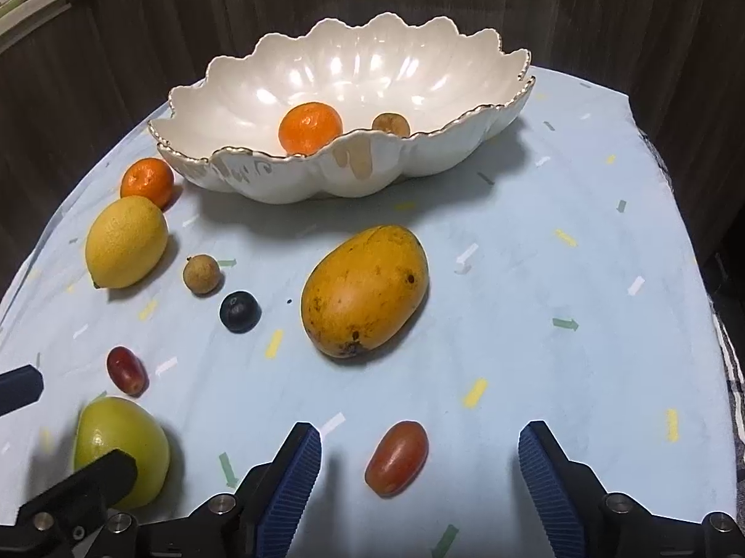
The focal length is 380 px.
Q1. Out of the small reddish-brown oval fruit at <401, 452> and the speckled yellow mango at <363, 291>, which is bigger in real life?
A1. speckled yellow mango

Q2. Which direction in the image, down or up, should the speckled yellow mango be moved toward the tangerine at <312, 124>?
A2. up

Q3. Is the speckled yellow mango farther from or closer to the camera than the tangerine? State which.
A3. closer

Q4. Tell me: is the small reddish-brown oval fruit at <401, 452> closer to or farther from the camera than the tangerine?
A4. closer

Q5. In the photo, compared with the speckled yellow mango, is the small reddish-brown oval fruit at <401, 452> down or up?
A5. down

